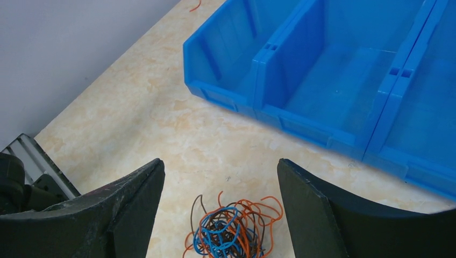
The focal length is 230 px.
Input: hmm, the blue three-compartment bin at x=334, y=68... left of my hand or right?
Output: right
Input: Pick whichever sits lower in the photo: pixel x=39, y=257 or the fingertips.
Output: pixel x=39, y=257
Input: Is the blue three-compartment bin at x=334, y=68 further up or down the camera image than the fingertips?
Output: up
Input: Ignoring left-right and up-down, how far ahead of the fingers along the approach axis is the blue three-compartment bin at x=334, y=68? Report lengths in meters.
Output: 0.258
